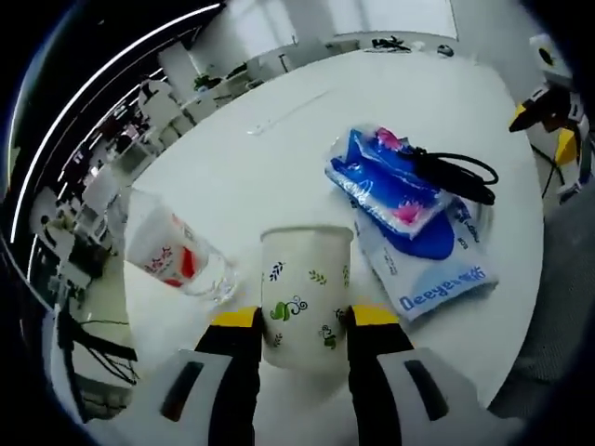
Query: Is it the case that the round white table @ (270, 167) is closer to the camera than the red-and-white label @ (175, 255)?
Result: No
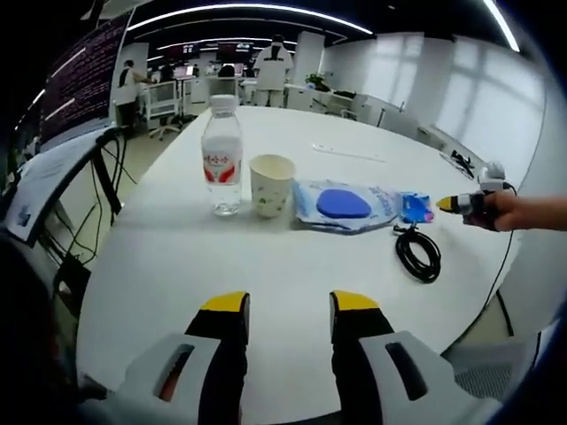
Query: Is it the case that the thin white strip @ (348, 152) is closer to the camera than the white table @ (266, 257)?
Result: No
